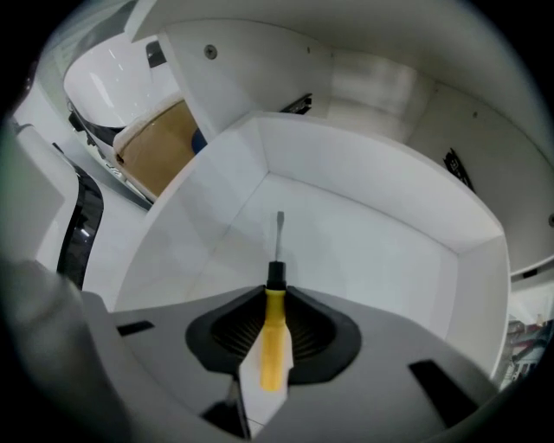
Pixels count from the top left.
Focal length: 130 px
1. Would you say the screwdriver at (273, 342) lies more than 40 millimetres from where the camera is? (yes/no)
yes
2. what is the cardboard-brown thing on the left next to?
the white drawer
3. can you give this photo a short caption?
gripper holding a screwdriver over an empty drawer
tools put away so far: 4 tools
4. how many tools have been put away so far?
4 tools have been put away so far.
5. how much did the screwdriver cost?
can't tell from the photo
